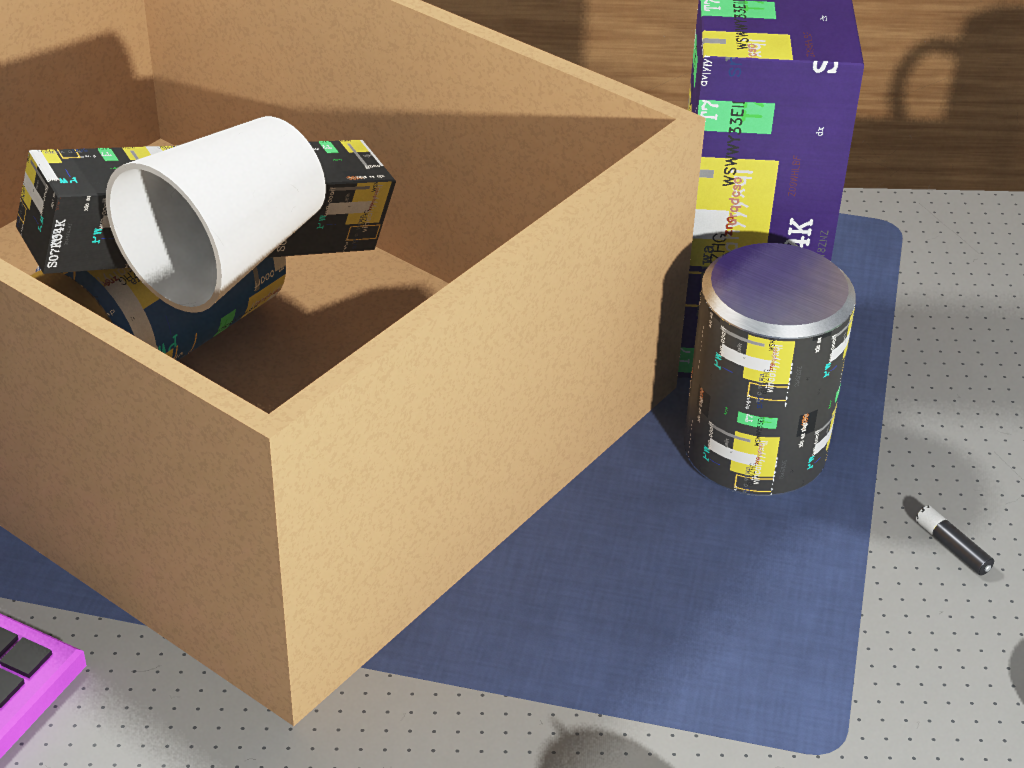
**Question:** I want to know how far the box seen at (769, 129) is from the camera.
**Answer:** 34.6 inches

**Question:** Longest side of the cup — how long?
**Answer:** 4.0 inches

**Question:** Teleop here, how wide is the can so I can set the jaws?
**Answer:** 2.8 inches

